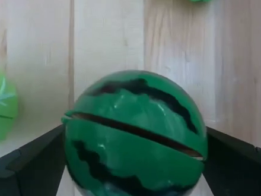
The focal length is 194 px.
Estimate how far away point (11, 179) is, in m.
0.057
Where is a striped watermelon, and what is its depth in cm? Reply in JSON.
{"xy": [133, 137], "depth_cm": 6.5}
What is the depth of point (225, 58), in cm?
11.5
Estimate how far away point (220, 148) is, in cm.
8.0
